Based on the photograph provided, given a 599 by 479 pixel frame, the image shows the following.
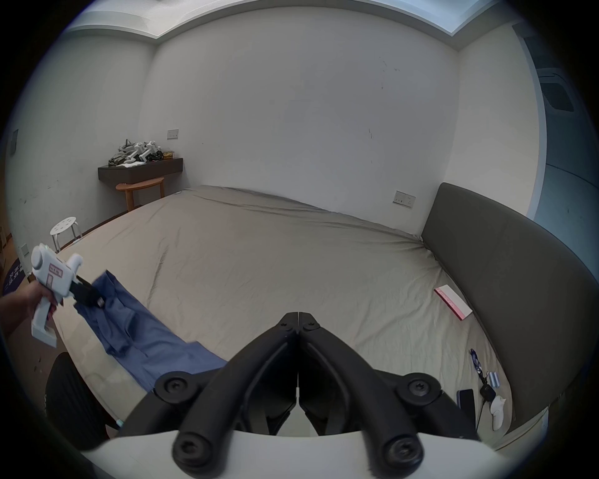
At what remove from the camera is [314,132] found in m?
1.126

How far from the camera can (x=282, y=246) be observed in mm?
771

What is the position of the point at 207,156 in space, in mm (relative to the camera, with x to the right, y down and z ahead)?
(-823, -745, 1334)

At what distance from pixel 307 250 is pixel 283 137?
917mm

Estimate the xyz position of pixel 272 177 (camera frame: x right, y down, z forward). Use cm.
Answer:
(-21.2, -48.8, 133.2)

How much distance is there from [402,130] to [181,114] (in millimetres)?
1944

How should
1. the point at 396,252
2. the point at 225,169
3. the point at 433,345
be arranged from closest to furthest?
the point at 433,345
the point at 396,252
the point at 225,169

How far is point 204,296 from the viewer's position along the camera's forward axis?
449 mm

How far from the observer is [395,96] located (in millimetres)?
877

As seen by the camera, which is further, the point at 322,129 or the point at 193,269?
the point at 322,129

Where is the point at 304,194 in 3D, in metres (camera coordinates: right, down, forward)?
(0.036, -0.355, 1.347)

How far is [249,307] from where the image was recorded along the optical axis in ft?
1.498

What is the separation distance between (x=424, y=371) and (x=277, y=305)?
47.6 cm

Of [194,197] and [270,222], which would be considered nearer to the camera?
[270,222]

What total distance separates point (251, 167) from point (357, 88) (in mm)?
1029

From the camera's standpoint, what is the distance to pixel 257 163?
1300 mm

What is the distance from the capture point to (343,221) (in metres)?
1.204

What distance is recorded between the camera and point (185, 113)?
3.815 ft

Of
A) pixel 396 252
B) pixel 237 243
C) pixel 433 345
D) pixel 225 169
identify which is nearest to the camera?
pixel 433 345

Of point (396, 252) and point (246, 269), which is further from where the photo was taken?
point (396, 252)

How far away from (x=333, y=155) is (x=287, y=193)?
46.4 cm

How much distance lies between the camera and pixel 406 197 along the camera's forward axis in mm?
1192

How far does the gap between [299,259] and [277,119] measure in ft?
3.522
